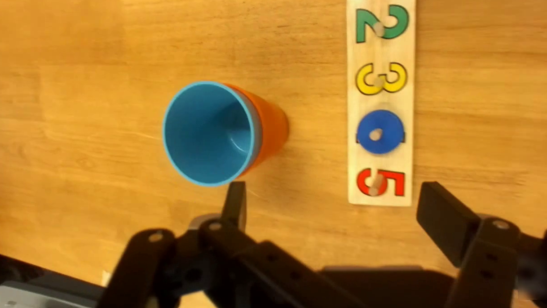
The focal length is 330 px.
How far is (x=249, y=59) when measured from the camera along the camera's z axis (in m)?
0.334

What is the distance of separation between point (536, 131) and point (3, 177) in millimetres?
689

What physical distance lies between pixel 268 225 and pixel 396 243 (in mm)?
128

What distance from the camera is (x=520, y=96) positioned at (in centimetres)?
25.1

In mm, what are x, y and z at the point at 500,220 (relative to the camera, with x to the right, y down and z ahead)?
(82, 24, 118)

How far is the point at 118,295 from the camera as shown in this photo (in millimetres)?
82

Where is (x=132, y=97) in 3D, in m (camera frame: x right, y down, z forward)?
(-0.170, -0.068, 0.401)

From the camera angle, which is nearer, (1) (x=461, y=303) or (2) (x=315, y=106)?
(1) (x=461, y=303)

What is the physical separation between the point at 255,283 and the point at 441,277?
52 millimetres

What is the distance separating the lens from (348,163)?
0.300 metres

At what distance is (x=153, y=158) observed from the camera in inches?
15.78

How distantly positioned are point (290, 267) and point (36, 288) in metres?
1.178

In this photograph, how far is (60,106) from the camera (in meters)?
0.453

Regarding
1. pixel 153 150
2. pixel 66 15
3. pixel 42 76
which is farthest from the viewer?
pixel 42 76

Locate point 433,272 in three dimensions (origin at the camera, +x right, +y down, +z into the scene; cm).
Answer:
(4.6, 3.4, 9.5)

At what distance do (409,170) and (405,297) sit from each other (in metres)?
0.218

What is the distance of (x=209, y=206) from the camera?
0.378m

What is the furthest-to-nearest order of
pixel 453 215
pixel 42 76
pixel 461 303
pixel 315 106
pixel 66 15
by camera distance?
1. pixel 42 76
2. pixel 66 15
3. pixel 315 106
4. pixel 453 215
5. pixel 461 303

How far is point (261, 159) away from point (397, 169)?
11.9cm

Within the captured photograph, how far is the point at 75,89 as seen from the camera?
43.7cm

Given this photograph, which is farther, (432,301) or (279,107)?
(279,107)

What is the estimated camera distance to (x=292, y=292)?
0.077 m

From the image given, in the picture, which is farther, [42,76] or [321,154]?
[42,76]
